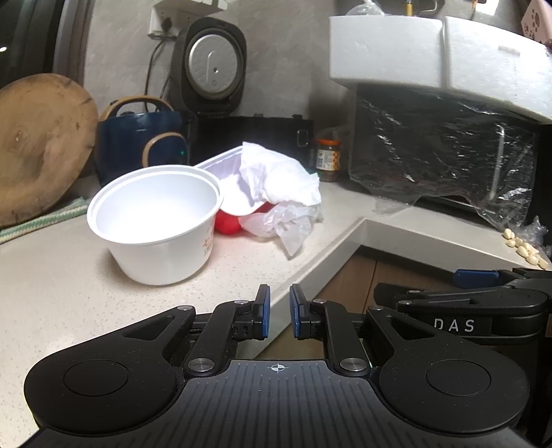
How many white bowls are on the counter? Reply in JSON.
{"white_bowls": 1}
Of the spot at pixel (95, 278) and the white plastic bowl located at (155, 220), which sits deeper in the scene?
white plastic bowl located at (155, 220)
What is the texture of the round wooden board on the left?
It has a brown, wood-grained surface with darker marks.
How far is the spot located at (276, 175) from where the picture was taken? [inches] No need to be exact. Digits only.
15
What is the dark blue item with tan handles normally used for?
Carrying or storing things
